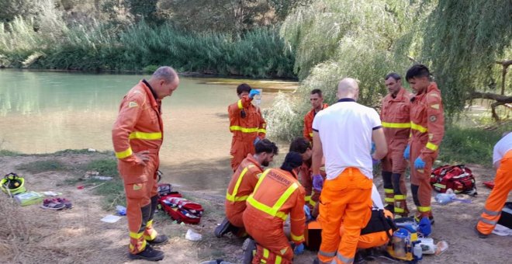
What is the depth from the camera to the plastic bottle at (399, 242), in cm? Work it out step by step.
Edges: (402, 228), (397, 256)
Actual size across the line of sight ≈ 27.6 cm
Size in the image = √((402 − 397)² + (256 − 228)²) = 28 px
Focal length ≈ 440 px
Depth = focal length × actual size ÷ size in the image = 440 × 27.6 ÷ 28 = 433.7 cm
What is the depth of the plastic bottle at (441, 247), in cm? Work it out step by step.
Edges: (440, 240), (440, 254)
Actual size across the line of sight ≈ 14.2 cm
Size in the image = 254 − 240 = 14 px
Depth = focal length × actual size ÷ size in the image = 440 × 14.2 ÷ 14 = 446.3 cm
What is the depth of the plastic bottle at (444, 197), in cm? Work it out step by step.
Edges: (435, 201), (455, 193)
Actual size across the line of sight ≈ 29.6 cm
Size in the image = √((455 − 435)² + (201 − 193)²) = 22 px
Depth = focal length × actual size ÷ size in the image = 440 × 29.6 ÷ 22 = 592.0 cm
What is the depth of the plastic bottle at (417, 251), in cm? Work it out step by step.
Edges: (417, 243), (419, 260)
Actual size across the line of sight ≈ 16.7 cm
Size in the image = √((419 − 417)² + (260 − 243)²) = 17 px
Depth = focal length × actual size ÷ size in the image = 440 × 16.7 ÷ 17 = 432.2 cm
